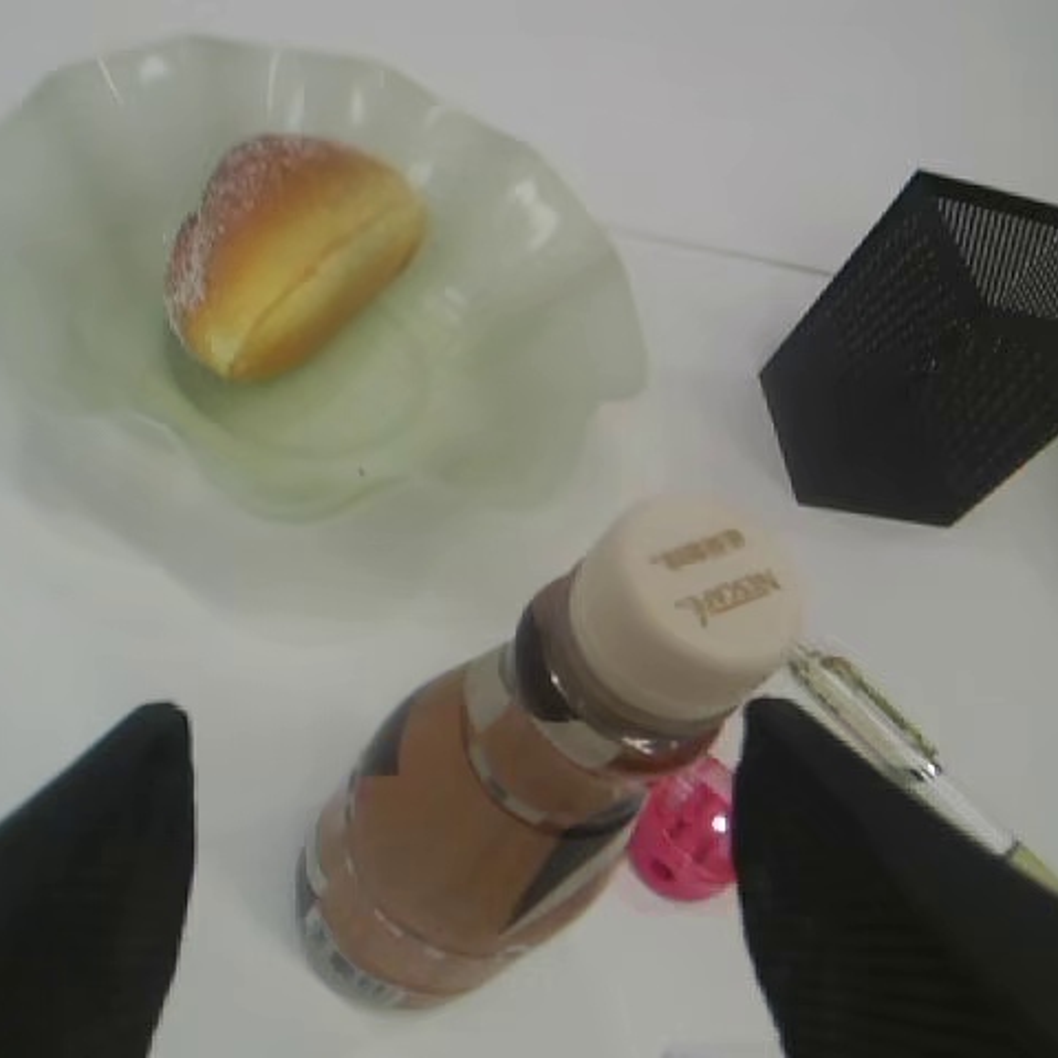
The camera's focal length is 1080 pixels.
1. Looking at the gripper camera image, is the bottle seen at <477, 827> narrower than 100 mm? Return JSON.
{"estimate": true}
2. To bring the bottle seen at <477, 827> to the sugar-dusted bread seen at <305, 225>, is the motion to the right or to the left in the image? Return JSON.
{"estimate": "left"}
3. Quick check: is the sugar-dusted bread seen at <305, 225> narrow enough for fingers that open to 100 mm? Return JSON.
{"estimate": true}
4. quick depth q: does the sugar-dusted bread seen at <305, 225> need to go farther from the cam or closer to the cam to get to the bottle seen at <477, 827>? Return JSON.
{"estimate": "closer"}
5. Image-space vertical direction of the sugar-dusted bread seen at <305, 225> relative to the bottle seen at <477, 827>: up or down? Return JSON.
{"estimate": "up"}
